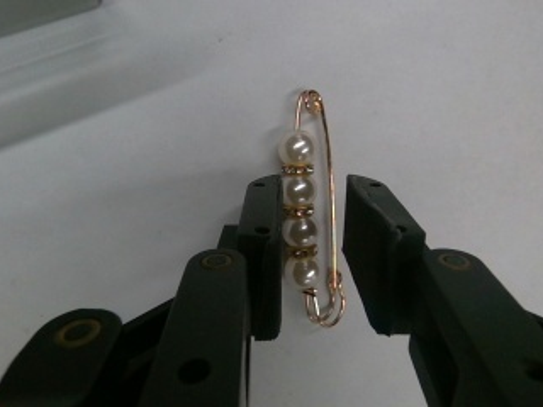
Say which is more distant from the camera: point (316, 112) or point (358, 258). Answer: The farther one is point (316, 112).
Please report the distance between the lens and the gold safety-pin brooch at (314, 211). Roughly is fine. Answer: I'd estimate 12 centimetres.
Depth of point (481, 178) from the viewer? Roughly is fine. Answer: It's about 14 centimetres away.
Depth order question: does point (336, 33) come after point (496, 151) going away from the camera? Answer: No
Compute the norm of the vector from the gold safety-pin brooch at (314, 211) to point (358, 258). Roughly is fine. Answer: Around 3 centimetres.
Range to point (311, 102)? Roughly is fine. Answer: 11 centimetres, roughly.
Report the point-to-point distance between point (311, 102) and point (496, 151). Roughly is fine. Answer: It comes to 8 centimetres.
